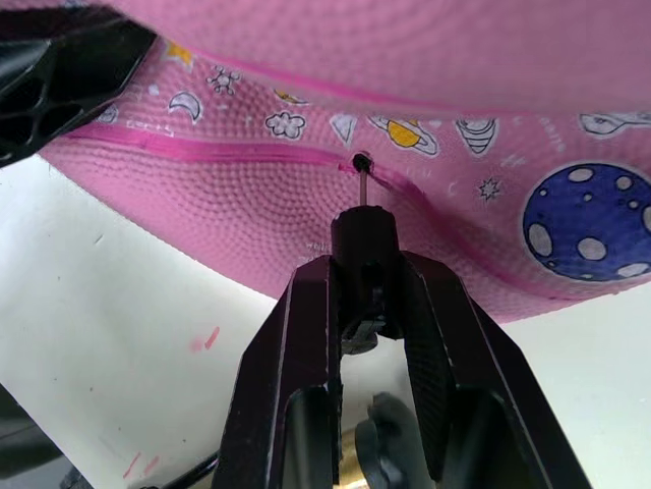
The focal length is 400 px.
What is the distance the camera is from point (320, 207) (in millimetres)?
117

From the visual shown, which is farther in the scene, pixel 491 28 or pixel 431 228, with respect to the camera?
pixel 431 228

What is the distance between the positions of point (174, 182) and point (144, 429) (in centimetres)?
19.1

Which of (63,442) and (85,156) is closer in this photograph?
(85,156)

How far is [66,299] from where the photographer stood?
0.255 meters

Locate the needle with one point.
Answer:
[363,184]

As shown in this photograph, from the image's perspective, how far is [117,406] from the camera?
241mm

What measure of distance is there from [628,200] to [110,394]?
273 mm

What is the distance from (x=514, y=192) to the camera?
92 mm

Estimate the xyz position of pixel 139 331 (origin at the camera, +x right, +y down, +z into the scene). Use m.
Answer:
(-0.110, 0.053, 0.236)

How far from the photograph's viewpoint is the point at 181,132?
4.10 inches

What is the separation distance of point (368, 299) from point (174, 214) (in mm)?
63

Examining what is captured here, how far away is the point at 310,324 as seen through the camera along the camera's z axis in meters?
0.068

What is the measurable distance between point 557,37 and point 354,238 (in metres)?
0.053

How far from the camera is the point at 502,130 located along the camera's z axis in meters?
0.087

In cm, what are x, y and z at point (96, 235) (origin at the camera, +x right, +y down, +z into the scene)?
(-14.4, -0.4, 24.8)

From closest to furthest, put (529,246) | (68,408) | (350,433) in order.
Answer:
(529,246)
(350,433)
(68,408)

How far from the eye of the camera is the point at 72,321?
253mm
